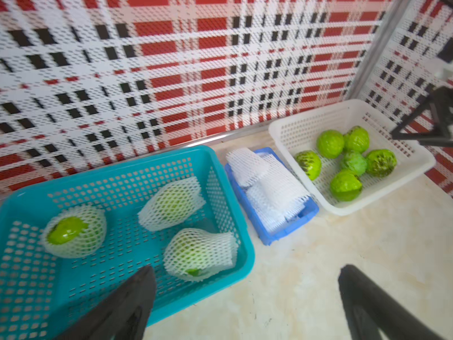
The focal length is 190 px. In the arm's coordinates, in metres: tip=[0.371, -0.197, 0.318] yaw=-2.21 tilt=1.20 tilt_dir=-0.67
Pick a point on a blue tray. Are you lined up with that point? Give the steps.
Blue tray: at (292, 228)
Going straight down, the gripper lands at: (233, 327)
Error right in the image ≈ 0.108 m
Error up in the image ≈ 0.139 m
Image right, in the arm's axes = (cos(yaw), sin(yaw)) = (cos(-2.21), sin(-2.21)) = (-0.597, -0.803)
Image up, in the arm's axes = (-sin(yaw), cos(yaw)) = (0.803, -0.597)
Move = error right · image right + error up · image up = 0.108 · (-0.597, -0.803) + 0.139 · (0.803, -0.597) = (0.047, -0.170) m
New position = tip + move = (0.371, -0.197) + (0.047, -0.170) = (0.418, -0.367) m
Distance to move = √(0.047² + (-0.170)²) = 0.176 m
Lined up (within 0.02 m)? 0.176 ≥ 0.02, so no
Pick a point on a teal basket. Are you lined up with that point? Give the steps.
Teal basket: at (113, 170)
Going straight down, the gripper lands at: (233, 327)
Error right in the image ≈ -0.238 m
Error up in the image ≈ 0.211 m
Image right, in the arm's axes = (cos(yaw), sin(yaw)) = (cos(-2.21), sin(-2.21)) = (-0.597, -0.803)
Image up, in the arm's axes = (-sin(yaw), cos(yaw)) = (0.803, -0.597)
Move = error right · image right + error up · image up = -0.238 · (-0.597, -0.803) + 0.211 · (0.803, -0.597) = (0.312, 0.065) m
New position = tip + move = (0.371, -0.197) + (0.312, 0.065) = (0.683, -0.132) m
Distance to move = √(0.312² + 0.065²) = 0.319 m
Lined up (within 0.02 m)? 0.319 ≥ 0.02, so no
